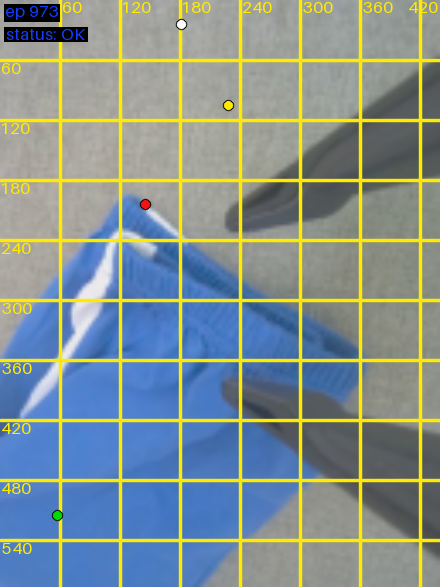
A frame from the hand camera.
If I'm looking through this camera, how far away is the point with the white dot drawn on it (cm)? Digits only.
15.0
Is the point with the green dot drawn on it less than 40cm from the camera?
Yep
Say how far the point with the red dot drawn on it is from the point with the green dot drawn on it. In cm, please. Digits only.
14.9
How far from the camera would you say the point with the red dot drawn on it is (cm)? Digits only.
15.7
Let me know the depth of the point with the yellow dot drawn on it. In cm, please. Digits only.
15.1
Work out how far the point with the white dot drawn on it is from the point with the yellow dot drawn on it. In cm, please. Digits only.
3.7
